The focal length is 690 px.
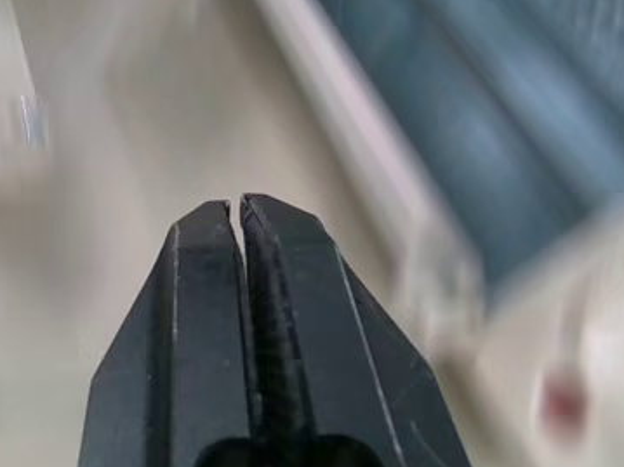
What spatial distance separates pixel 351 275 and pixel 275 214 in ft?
0.042

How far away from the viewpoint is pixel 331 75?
29.6cm

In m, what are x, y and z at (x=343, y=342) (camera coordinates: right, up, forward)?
(0.003, -0.010, 0.068)

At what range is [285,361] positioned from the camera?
0.220 ft

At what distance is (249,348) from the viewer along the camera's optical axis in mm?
67

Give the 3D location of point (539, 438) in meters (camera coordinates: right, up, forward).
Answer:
(0.071, -0.064, 0.236)

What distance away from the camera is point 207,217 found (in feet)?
0.291

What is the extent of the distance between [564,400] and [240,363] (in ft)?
0.623

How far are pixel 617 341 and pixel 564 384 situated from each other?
23 millimetres

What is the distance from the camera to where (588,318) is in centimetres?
22.7

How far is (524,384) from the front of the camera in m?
0.241

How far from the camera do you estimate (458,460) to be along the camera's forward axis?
2.51 inches

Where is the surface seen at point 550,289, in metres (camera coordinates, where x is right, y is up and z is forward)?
(0.076, -0.017, 0.238)

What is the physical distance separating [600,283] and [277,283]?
17.7 centimetres

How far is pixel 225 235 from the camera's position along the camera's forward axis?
0.269 ft

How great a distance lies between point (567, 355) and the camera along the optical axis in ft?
0.759
